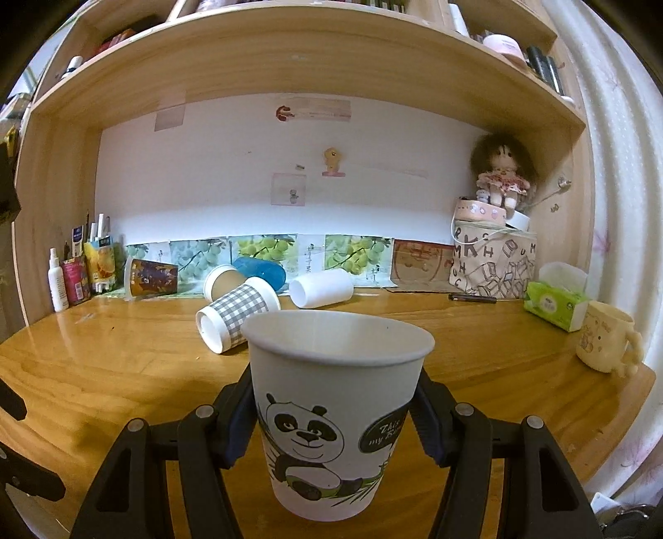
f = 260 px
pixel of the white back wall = (249, 166)
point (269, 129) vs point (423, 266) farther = point (423, 266)
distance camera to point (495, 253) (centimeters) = 45.8
